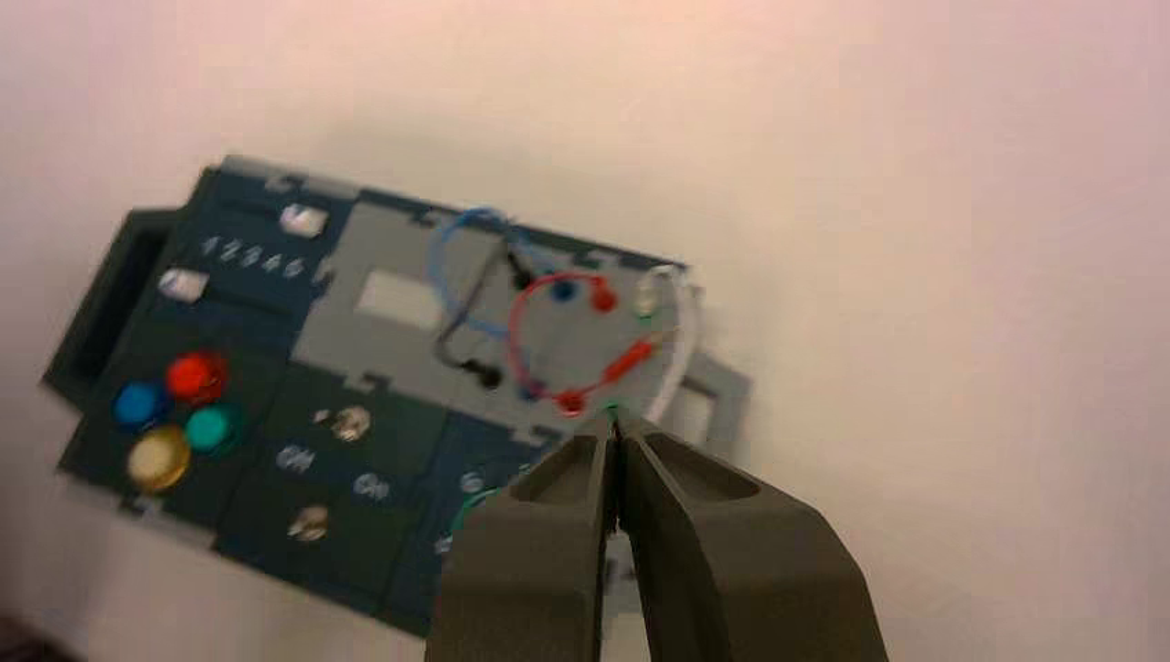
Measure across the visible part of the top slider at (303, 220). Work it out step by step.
Actual size ≈ 2.4 cm
Endpoints: (280, 215), (323, 225)
Size in pixels = sqrt((323 - 280)^2 + (225 - 215)^2) = 44 px
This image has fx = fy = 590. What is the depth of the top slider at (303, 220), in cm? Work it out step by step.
Depth = focal length * actual size / size in pixels = 590 * 2.4 / 44 = 32.2 cm
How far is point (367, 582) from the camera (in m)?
0.292
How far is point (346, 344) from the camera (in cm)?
32.6
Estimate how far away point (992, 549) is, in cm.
33.6
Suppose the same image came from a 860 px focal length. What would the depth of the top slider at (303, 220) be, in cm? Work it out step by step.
Depth = focal length * actual size / size in pixels = 860 * 2.4 / 44 = 46.9 cm
